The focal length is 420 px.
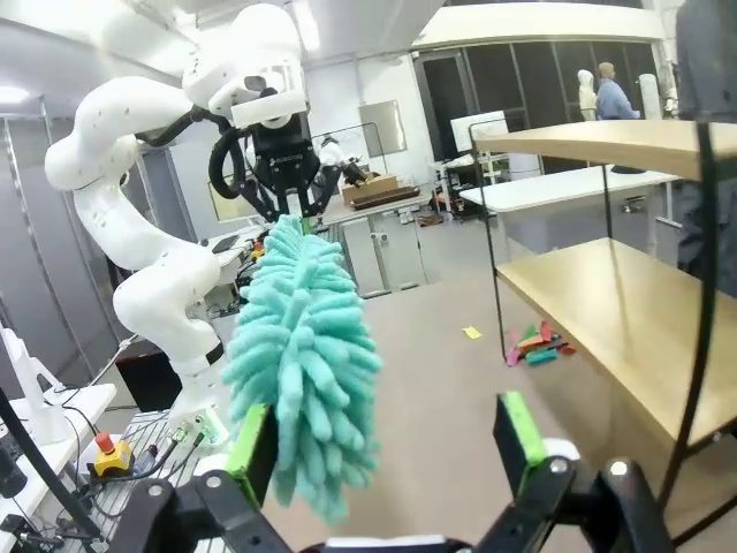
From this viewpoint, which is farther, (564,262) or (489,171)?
(489,171)

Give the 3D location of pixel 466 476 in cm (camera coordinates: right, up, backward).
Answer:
(11.3, -21.7, -43.5)

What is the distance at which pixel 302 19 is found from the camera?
3573 millimetres

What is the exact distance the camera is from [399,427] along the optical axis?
0.55 metres

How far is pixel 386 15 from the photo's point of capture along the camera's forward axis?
153.57 inches

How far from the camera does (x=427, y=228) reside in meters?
5.12

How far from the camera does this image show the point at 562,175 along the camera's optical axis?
6.656 ft

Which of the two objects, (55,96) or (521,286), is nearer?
(521,286)

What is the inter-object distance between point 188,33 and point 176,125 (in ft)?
9.88

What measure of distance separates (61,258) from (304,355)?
4.26 metres

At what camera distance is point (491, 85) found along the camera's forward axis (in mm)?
5896

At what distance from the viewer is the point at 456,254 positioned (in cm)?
395.7

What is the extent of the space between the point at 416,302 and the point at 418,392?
33.6cm

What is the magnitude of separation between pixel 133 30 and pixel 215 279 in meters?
2.90

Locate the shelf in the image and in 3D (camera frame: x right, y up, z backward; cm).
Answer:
[610,312], at (24.8, -2.5, -37.5)

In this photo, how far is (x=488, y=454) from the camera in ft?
1.50

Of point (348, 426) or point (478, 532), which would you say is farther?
point (478, 532)

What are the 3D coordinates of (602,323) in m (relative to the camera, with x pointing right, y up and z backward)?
(0.229, -0.034, -0.361)
